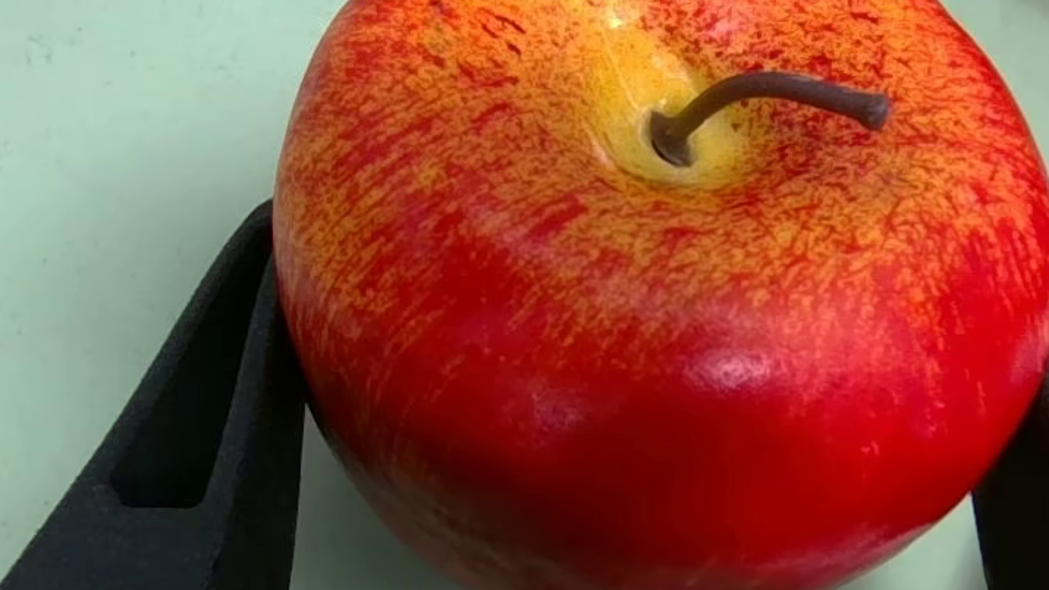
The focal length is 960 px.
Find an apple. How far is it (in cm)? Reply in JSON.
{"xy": [677, 313], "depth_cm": 6.9}
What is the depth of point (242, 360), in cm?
9.1
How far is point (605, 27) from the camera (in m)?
0.086
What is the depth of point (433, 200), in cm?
7.5
